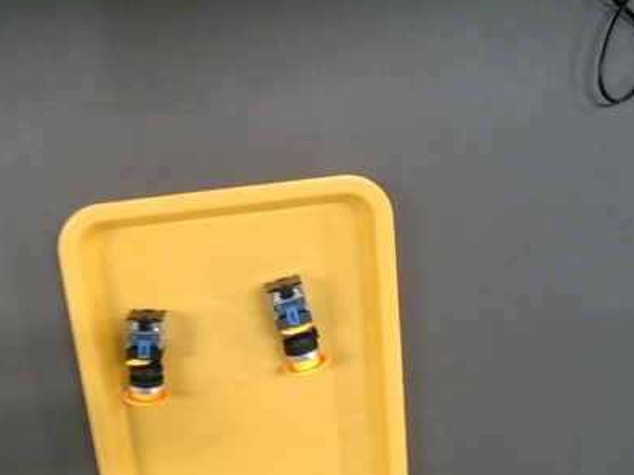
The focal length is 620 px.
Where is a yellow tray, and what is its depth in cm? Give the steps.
Pixel: (263, 463)
Opposite edges: (84, 392), (399, 356)
Span in the image = √((399 - 84)² + (392 - 356)²) = 317 px
Physical span ≈ 26.6 cm
Distance from the camera = focal length × physical span / span in the image = 620 × 26.6 / 317 = 52.0 cm
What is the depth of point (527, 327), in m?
0.542
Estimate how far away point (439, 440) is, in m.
0.567
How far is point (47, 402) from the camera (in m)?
0.555
